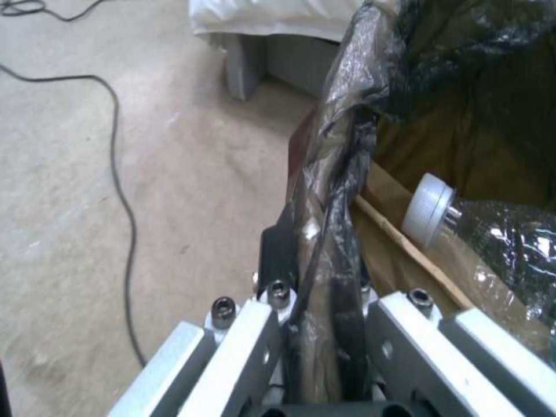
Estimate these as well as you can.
### Let me check the distance from the spot at <74, 244> to the spot at <122, 343>. Give it in centimetres. Tell me briefly.
~21.1cm

### Camera-to-spot at <213, 164> range in centimetres? Tell me briefly.
It's 70.8cm away.

### Let me know whether the spot at <40, 198> is farther from the camera than 100cm.
no

### I'm trying to tell which is farther from the camera, the spot at <122, 343> or the spot at <74, 244>. Tell me briefly.
The spot at <74, 244> sits farther back.

